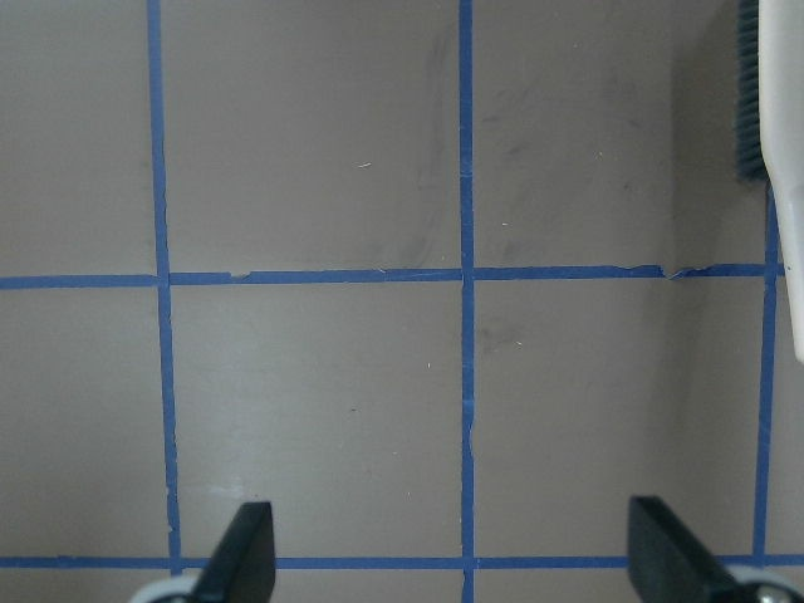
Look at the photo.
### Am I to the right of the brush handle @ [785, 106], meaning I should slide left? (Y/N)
N

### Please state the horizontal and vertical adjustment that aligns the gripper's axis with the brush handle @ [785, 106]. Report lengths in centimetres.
24.3 cm right; 16.6 cm up

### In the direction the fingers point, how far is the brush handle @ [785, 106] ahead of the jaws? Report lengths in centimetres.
25.2 cm

